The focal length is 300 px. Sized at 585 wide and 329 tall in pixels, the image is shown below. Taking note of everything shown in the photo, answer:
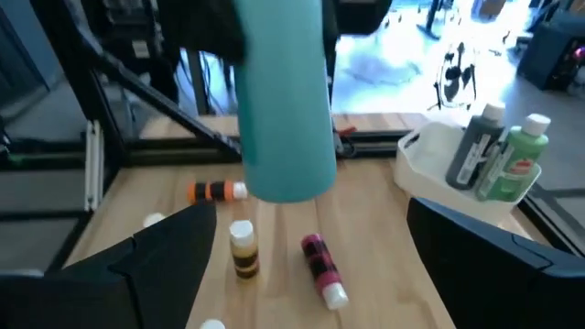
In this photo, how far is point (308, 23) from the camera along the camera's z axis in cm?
11.8

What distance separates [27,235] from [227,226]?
1.026 ft

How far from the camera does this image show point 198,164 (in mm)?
599

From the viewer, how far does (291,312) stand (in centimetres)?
37.3

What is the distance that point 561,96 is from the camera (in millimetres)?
2692

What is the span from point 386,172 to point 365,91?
229.1 centimetres

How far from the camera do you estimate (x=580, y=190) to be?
68.96 inches

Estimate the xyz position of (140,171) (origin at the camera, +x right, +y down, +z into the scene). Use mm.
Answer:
(-298, 14, 581)

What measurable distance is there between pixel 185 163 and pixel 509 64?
3.942 meters

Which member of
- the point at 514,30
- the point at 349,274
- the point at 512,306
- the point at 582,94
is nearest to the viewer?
the point at 512,306

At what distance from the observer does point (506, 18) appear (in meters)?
3.990

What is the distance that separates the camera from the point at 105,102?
50.5 cm

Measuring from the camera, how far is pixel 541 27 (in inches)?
108.86

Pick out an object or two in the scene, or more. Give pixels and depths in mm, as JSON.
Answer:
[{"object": "green bottle", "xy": [517, 165], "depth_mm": 446}]

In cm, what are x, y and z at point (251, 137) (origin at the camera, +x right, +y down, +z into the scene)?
(-1.8, -1.2, 13.1)

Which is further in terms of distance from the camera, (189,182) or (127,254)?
(189,182)

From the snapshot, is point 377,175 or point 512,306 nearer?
point 512,306

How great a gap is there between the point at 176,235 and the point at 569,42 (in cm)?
358.4
